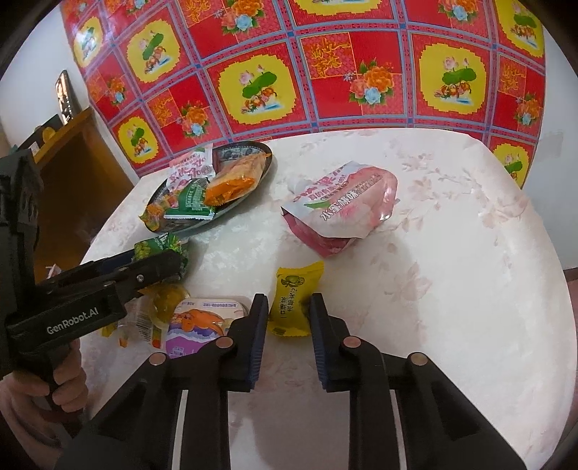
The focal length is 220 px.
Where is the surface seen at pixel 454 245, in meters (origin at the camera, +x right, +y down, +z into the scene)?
(0.115, 0.002, 0.123)

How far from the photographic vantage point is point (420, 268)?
12.4 cm

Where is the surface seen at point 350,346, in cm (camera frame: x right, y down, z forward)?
(2.2, 3.8, 7.3)

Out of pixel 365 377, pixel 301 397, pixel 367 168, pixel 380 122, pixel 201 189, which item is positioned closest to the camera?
pixel 365 377

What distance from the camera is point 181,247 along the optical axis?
0.165m

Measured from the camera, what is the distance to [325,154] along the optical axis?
239 millimetres

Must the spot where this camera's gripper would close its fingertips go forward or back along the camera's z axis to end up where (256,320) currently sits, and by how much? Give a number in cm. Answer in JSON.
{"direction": "back", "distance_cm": 3.6}

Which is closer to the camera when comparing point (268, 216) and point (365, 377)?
point (365, 377)

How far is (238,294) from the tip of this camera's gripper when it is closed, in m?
0.041

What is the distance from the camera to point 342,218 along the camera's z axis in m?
0.124

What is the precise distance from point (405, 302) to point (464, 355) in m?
0.050

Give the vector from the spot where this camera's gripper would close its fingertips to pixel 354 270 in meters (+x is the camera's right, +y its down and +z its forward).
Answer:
(0.041, -0.018, 0.009)

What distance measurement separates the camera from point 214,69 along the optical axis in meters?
0.244

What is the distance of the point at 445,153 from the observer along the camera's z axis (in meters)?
0.187

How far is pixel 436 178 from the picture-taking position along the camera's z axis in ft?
0.548

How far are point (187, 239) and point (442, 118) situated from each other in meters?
0.376

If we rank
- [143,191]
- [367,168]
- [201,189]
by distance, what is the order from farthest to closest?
1. [143,191]
2. [201,189]
3. [367,168]

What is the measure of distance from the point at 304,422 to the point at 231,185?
16.6 cm

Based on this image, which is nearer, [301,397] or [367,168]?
[301,397]

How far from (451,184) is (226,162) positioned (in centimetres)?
27.5

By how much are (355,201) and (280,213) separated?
3.19 inches

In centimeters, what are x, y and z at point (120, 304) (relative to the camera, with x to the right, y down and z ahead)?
(-8.5, 3.2, 8.6)

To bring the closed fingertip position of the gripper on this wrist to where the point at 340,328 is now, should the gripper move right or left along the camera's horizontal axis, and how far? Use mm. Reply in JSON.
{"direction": "right", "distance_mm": 21}

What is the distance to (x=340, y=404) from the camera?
89 mm

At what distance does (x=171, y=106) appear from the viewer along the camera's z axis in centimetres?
29.8

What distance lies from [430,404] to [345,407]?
5.9 centimetres

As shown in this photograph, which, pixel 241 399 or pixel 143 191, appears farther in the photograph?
pixel 143 191
